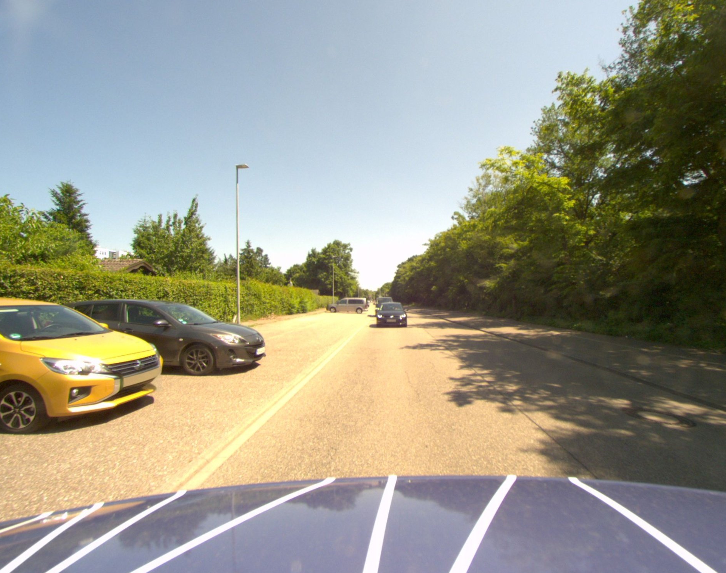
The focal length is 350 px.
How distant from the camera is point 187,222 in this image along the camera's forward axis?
19902mm

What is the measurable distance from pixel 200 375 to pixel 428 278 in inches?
2365

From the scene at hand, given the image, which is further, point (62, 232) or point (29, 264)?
point (62, 232)

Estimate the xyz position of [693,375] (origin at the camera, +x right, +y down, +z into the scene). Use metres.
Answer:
(7.73, 2.08, 7.45)

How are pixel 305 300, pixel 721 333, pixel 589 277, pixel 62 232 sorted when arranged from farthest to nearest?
pixel 305 300 → pixel 62 232 → pixel 589 277 → pixel 721 333

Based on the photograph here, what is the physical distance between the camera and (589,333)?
1494cm

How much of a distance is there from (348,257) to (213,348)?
73.7 m

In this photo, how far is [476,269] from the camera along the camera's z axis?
3525 cm

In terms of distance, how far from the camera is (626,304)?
48.9 feet

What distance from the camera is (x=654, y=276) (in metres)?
10.6

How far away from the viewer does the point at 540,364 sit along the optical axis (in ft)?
31.6

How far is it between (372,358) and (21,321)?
281 inches

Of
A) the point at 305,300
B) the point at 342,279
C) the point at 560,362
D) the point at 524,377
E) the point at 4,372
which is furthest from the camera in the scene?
the point at 342,279

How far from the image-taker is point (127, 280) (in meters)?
12.7

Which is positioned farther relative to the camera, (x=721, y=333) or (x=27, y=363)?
(x=721, y=333)

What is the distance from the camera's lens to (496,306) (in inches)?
1256

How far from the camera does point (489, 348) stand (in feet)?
43.1

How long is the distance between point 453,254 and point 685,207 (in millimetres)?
31397

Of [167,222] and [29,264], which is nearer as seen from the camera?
[29,264]

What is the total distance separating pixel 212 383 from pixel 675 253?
13335mm

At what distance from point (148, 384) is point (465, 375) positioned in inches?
242

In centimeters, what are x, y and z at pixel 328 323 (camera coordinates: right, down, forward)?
(-217, 252, 2363)

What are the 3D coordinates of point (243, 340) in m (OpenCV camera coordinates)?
(-2.49, 1.16, 7.70)
